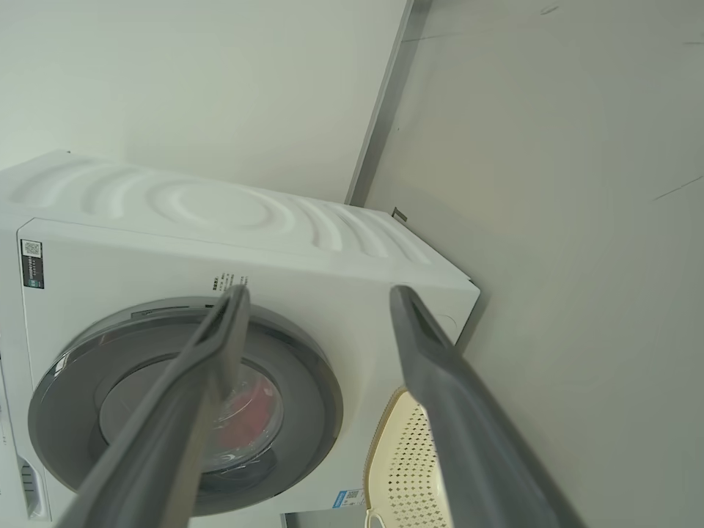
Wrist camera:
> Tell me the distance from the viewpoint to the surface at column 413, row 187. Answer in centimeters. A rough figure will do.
95cm
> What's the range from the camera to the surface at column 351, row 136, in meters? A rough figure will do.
1.04m
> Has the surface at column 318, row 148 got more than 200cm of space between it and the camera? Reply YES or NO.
NO
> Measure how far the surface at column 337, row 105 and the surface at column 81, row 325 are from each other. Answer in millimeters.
811mm
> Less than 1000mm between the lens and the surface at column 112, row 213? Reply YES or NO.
YES
